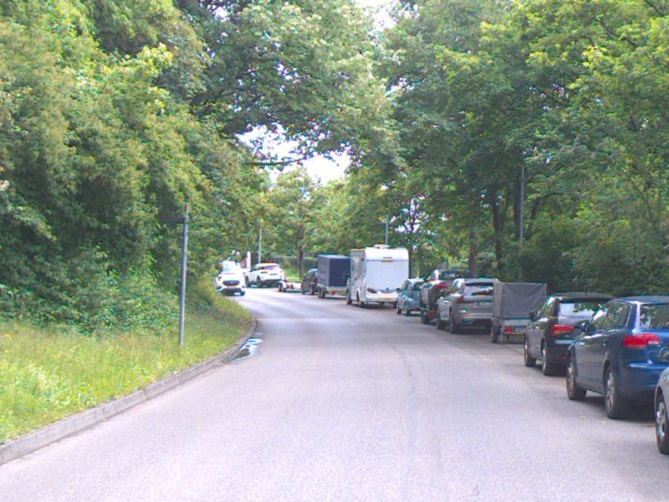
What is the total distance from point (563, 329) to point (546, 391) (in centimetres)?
365

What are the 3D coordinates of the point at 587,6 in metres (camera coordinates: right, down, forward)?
(5.03, -4.63, 25.89)

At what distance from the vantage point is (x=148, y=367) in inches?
788

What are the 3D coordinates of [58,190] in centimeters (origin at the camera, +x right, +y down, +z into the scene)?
(-407, -84, 2014)

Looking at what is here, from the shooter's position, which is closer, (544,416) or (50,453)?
(50,453)

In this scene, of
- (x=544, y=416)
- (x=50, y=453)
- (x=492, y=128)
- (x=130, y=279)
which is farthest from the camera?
(x=492, y=128)

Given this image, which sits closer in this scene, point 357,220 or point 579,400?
point 579,400

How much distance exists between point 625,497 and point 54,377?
26.6 feet

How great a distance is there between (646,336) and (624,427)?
3.94ft

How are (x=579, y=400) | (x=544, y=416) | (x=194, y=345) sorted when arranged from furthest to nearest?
(x=194, y=345) → (x=579, y=400) → (x=544, y=416)

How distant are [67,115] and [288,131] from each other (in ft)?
73.9

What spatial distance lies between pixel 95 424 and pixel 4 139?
494 cm

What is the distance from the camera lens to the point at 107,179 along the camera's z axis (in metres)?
20.9

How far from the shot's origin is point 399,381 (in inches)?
854

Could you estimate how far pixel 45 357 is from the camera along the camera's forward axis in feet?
54.5

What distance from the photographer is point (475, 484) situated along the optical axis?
10.5 m

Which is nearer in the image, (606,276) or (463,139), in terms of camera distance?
(606,276)

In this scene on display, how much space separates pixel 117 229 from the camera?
23.1 metres

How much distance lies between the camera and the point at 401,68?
47.1m

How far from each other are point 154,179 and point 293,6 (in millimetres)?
8690

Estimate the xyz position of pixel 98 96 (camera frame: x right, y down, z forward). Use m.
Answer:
(-3.72, -2.34, 21.57)

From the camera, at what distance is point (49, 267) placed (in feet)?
69.1

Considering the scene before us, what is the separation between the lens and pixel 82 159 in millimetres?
20283
